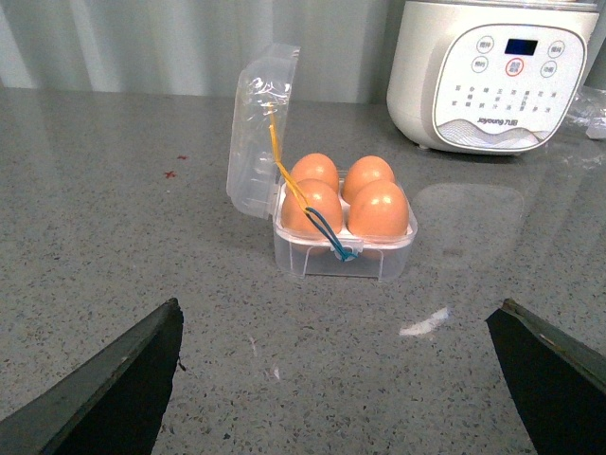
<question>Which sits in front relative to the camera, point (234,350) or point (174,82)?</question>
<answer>Point (234,350)</answer>
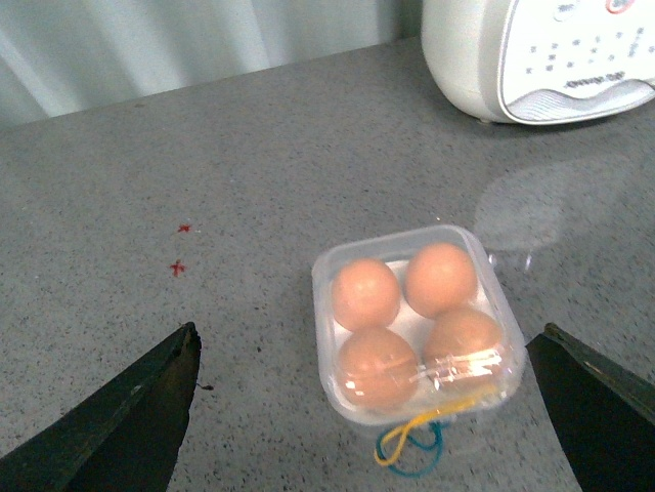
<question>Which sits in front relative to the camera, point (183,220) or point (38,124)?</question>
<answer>Point (183,220)</answer>
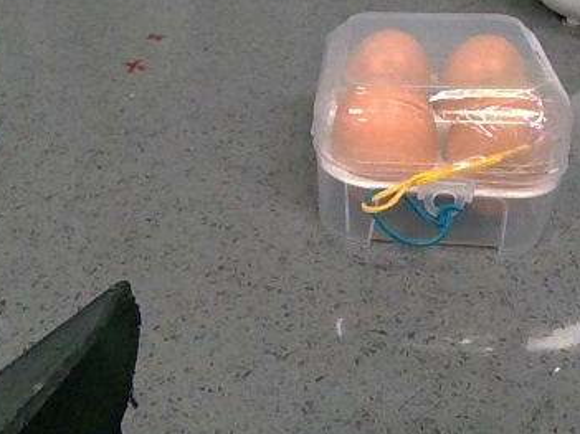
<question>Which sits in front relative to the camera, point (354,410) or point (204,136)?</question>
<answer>Point (354,410)</answer>
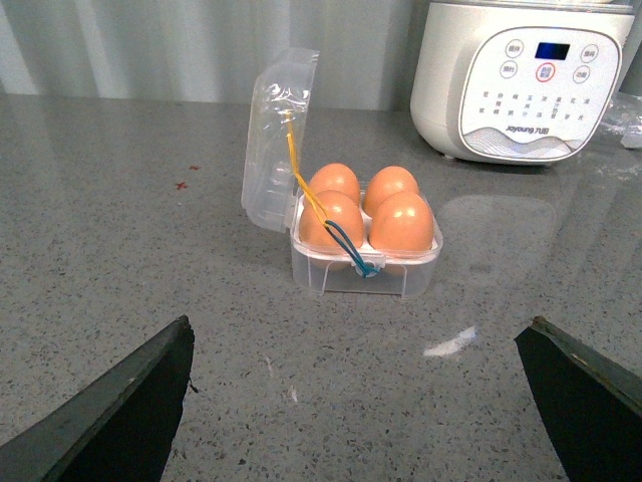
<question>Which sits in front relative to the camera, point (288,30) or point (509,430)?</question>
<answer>Point (509,430)</answer>
